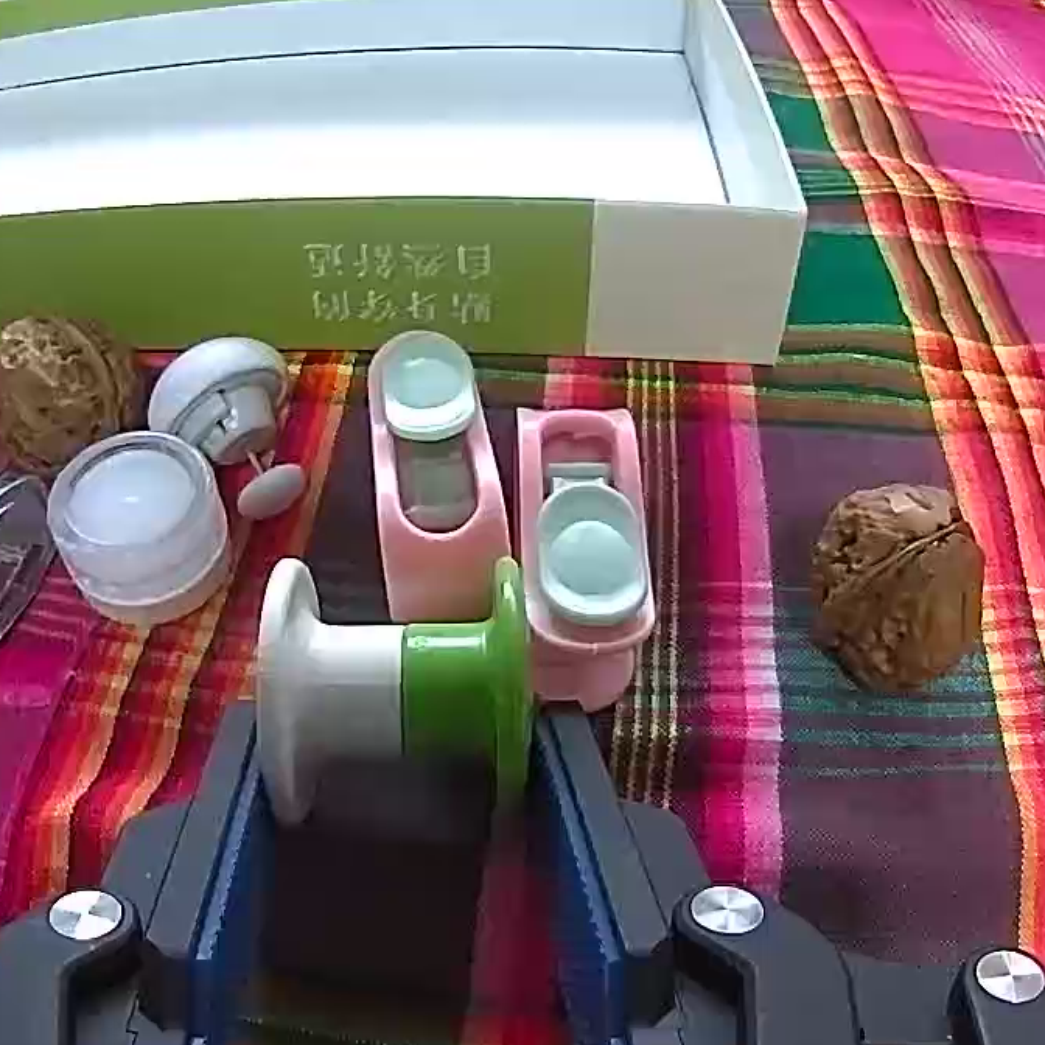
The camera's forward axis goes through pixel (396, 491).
Estimate the offset from the camera to the white jar in inches, expressed along x right, y down, z forward.
-1.5, 0.2, 5.5
